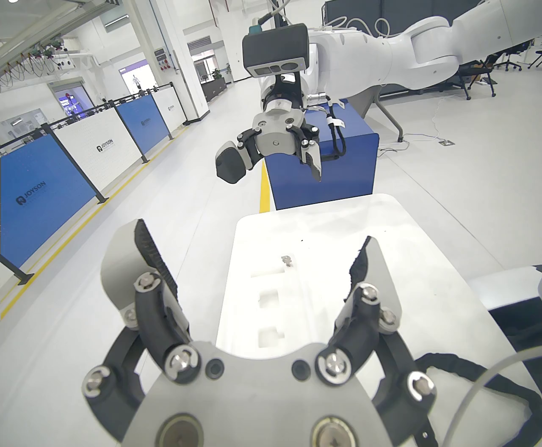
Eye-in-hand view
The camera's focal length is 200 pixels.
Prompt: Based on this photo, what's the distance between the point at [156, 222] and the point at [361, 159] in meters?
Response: 2.07 metres

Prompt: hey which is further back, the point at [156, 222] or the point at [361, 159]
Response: the point at [156, 222]

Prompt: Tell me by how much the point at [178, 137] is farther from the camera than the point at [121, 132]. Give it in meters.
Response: 1.44 metres

